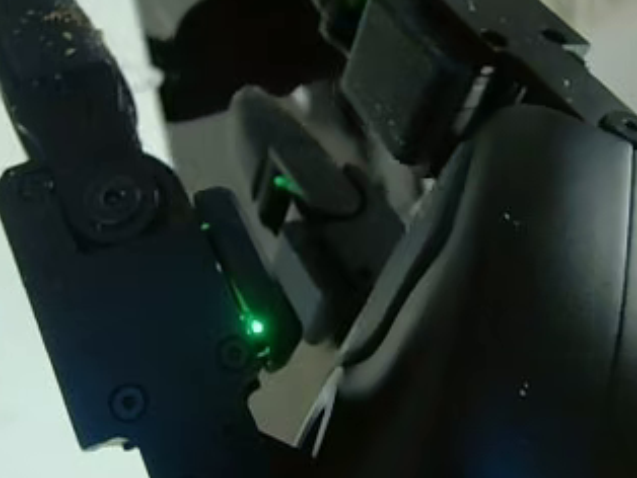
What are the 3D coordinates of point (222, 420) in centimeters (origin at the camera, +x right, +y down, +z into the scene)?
(-1.1, 2.1, 7.2)

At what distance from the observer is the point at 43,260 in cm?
7.4

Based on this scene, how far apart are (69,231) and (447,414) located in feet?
0.162

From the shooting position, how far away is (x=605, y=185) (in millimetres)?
72

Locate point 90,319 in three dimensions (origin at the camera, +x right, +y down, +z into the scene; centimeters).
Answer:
(-2.8, 1.0, 7.3)

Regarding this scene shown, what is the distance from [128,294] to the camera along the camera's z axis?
0.074m

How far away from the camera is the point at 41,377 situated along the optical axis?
392 millimetres

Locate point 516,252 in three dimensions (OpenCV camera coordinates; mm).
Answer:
(21, 1, 65)

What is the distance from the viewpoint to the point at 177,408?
2.82 inches

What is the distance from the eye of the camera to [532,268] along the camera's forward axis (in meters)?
0.064

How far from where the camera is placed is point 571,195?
2.75 inches

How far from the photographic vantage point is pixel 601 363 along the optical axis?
2.41 inches

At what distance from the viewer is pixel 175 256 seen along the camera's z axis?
0.249 feet

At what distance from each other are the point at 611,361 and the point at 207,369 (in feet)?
0.146
